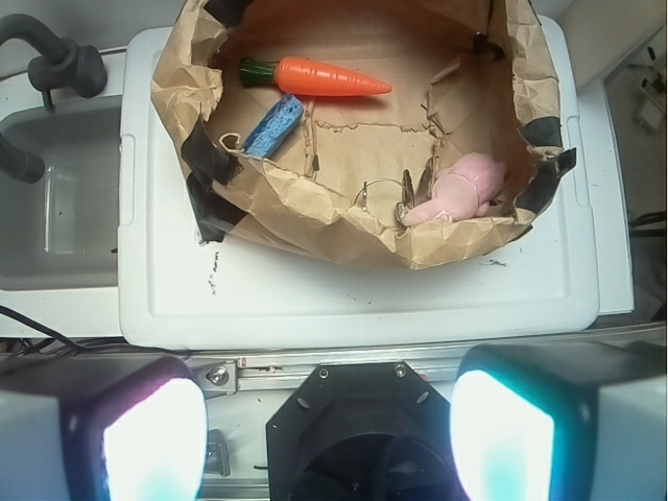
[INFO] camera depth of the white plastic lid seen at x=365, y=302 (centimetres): 27.9
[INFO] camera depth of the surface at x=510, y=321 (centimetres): 27.6
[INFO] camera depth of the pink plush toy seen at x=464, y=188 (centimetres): 25.3
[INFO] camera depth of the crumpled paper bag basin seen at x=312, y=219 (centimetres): 18.0
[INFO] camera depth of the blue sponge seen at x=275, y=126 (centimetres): 27.6
